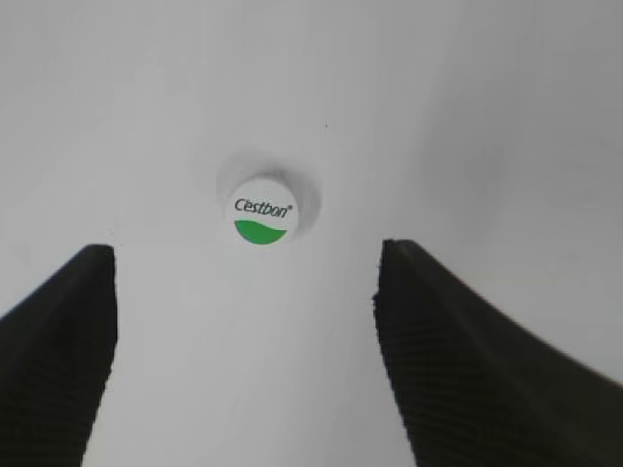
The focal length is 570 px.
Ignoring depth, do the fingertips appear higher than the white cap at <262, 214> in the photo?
No.
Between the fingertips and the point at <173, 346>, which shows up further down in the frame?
The point at <173, 346> is further down in the frame.
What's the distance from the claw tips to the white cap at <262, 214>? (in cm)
Close to 9.9 centimetres.
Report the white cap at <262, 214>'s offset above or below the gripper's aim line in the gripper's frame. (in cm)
You'd move 3.4 centimetres down.
